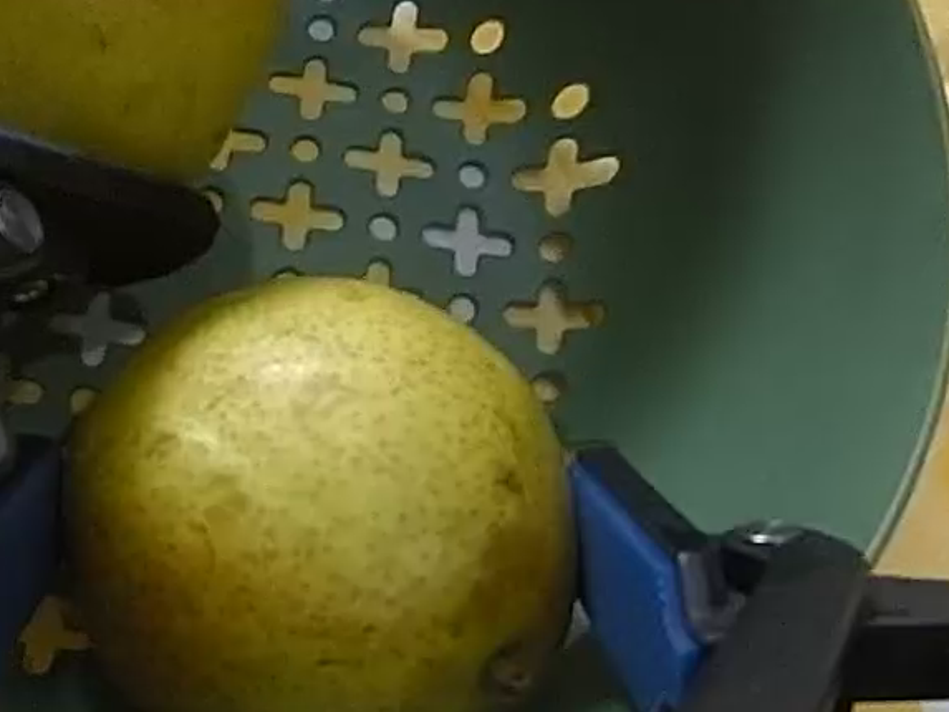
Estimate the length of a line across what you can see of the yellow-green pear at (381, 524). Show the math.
Real span: about 5.3 cm
Endpoints: (68, 524), (573, 524)
Apparent span = 573 - 68 = 505 px
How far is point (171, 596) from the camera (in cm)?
11.8
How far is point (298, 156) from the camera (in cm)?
23.6
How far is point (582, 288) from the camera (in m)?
0.22
